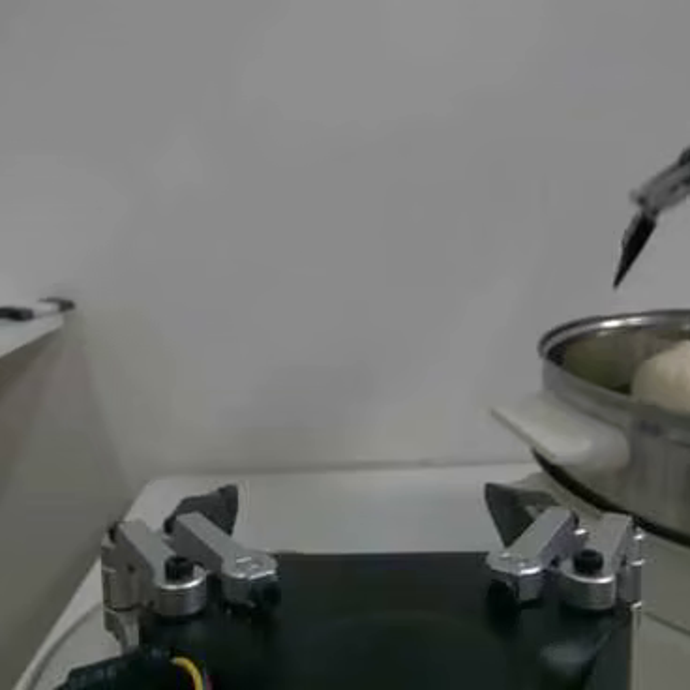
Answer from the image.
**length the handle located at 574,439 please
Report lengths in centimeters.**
about 7.8 centimetres

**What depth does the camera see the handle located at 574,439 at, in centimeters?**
about 34.3 centimetres

